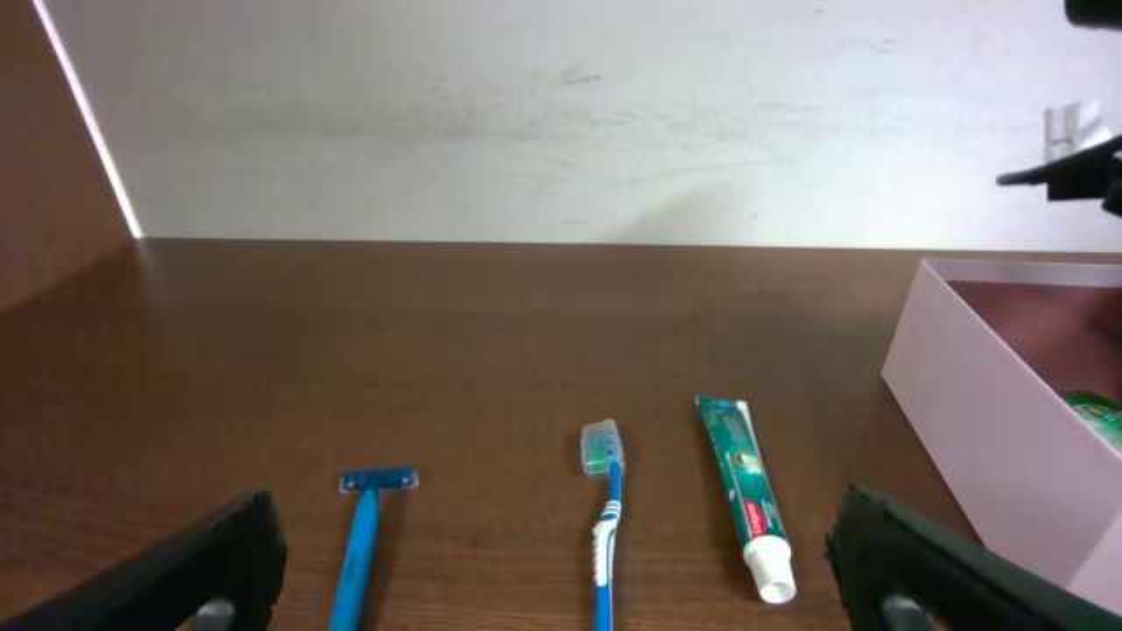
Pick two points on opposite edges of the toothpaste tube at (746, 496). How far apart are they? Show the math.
Real size ≈ 2.2 cm
Endpoints: (729, 502), (769, 490)
Size in pixels = √((769 − 729)² + (502 − 490)²) = 42 px
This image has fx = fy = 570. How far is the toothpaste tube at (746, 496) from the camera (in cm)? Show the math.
Depth = focal length × real size / size in pixels = 570 × 2.2 / 42 = 29.9 cm
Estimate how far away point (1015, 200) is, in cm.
57.3
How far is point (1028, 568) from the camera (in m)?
0.261
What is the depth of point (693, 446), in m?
0.355
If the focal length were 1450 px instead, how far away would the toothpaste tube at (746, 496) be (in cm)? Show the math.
Depth = focal length × real size / size in pixels = 1450 × 2.2 / 42 = 76.0 cm
